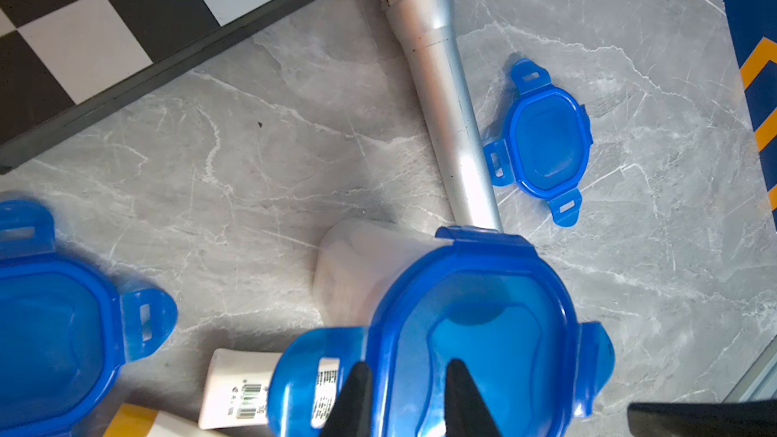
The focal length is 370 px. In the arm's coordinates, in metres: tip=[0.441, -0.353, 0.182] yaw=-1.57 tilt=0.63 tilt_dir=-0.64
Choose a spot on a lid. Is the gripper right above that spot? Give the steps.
Lid: at (471, 339)
Going straight down, the gripper lands at: (390, 355)
Gap right in the image ~ 0.029 m
Gap up in the image ~ -0.001 m
Image right, in the arm's axes = (cos(yaw), sin(yaw)) = (cos(-1.57), sin(-1.57)) = (0.001, -1.000)
Image up, in the arm's axes = (-sin(yaw), cos(yaw)) = (1.000, 0.001)
Move = gap right * image right + gap up * image up = 0.029 * (0.001, -1.000) + (-0.001) * (1.000, 0.001) = (-0.001, -0.029) m
Target = tip + move = (0.441, -0.353) + (-0.001, -0.029) = (0.440, -0.382) m
Distance to move = sqrt((-0.001)**2 + (-0.029)**2) = 0.029 m
Lined up (within 0.02 m)? 0.029 >= 0.02, so no
